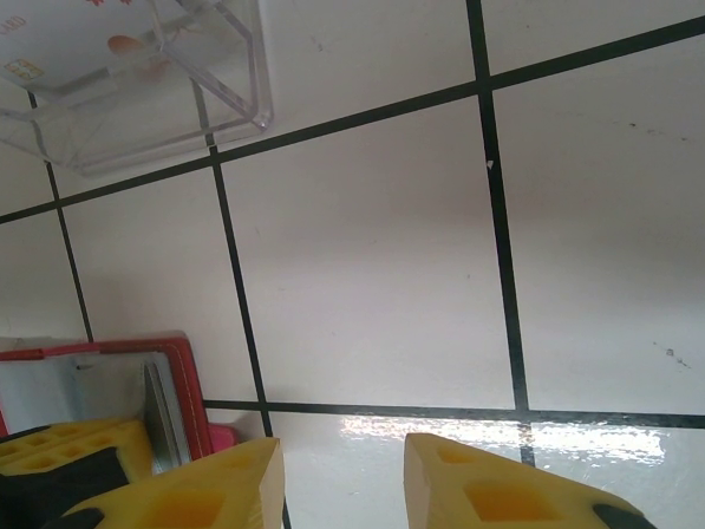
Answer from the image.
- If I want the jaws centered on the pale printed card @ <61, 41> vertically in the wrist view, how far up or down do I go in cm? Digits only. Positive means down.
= -7.7
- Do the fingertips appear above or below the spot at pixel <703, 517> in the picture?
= above
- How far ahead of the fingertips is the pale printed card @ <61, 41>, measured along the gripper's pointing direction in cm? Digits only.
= 10.7
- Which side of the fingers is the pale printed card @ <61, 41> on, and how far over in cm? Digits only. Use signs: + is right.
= -9.3
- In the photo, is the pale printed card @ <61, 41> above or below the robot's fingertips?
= above
